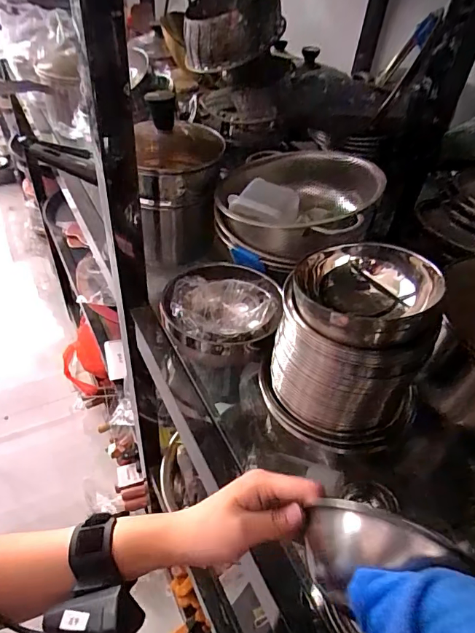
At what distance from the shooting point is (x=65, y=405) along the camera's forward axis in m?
1.679

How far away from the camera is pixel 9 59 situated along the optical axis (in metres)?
1.174

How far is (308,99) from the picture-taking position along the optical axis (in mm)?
855

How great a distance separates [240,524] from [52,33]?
4.322 feet

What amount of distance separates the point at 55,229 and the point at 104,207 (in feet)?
2.499

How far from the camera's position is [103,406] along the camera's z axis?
1.612 metres

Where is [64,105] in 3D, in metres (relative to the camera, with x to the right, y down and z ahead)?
(-0.421, -0.499, 1.123)

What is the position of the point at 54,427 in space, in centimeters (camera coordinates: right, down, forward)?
(-71.2, 43.3, 163.4)

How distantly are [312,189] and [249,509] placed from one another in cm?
53.0

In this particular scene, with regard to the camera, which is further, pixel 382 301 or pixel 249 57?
pixel 249 57

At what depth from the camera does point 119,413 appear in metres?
0.973

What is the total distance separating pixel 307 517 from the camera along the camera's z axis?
0.274 meters

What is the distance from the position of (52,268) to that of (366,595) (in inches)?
91.78

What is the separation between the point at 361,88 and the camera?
2.895 feet

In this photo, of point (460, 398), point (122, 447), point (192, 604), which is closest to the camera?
point (460, 398)

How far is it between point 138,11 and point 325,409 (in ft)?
4.088

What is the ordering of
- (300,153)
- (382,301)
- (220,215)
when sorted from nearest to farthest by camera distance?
(382,301), (220,215), (300,153)

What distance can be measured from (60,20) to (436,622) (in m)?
1.437

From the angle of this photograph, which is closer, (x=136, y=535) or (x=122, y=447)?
(x=136, y=535)

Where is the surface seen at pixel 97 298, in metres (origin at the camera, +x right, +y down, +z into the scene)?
(-0.329, -0.037, 1.030)

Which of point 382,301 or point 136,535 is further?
point 382,301

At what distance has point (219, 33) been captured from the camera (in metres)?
0.721

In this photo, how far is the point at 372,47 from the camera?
135.4 cm
